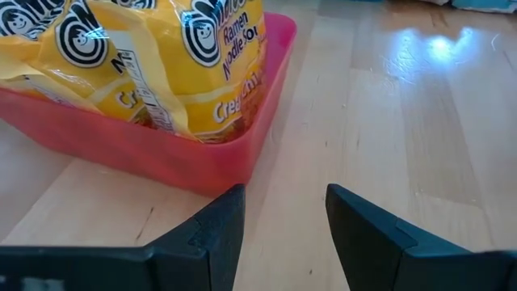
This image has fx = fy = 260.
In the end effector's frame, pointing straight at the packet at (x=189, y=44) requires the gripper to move up.
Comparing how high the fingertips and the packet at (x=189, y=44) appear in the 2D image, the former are lower.
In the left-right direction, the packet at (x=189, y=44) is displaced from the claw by 4 cm to the left.
